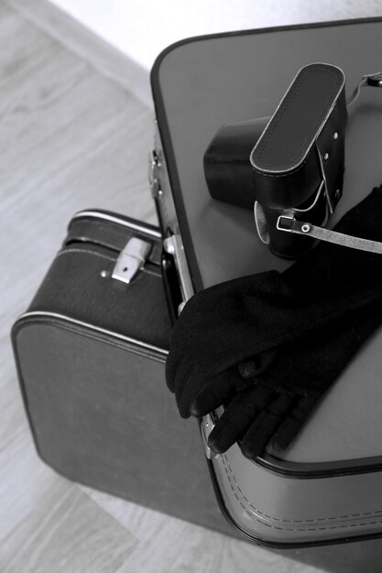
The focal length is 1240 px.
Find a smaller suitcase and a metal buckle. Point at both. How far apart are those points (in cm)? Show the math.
Smaller suitcase: at (111, 372), depth: about 138.8 cm
Metal buckle: at (154, 175), depth: about 144.7 cm
Difference in the image plane: about 23.1 cm
Depth difference = 144.7 - 138.8 = 5.9 cm
Distance = sqrt(difference in the image plane^2 + depth difference^2) = sqrt(23.1^2 + 5.9^2) = 23.8 cm
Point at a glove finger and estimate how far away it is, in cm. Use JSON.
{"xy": [238, 416], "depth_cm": 113.8}
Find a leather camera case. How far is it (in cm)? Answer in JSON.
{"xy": [286, 156], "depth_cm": 115.7}
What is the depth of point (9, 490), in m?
1.615
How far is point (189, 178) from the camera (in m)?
1.305
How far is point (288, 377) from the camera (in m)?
1.141
